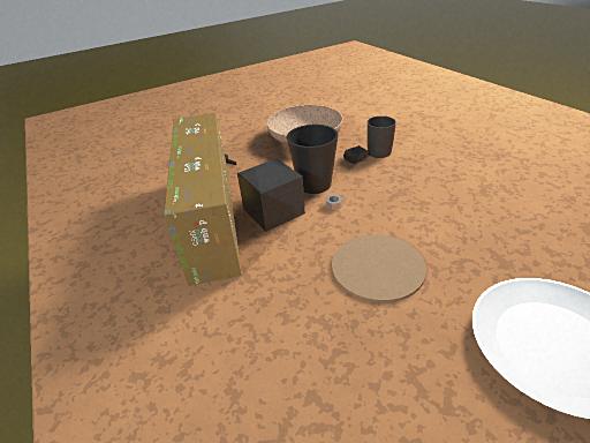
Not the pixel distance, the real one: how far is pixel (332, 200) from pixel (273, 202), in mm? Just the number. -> 91
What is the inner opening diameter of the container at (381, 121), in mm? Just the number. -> 39
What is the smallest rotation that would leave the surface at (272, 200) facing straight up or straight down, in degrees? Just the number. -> 90
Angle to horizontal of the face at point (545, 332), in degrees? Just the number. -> 0
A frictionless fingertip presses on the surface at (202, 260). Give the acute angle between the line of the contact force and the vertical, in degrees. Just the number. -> 90
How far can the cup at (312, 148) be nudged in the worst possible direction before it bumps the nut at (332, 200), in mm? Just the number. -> 22
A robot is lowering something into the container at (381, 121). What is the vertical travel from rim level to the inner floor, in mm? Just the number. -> 48
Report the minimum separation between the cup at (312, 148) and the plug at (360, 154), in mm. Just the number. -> 48
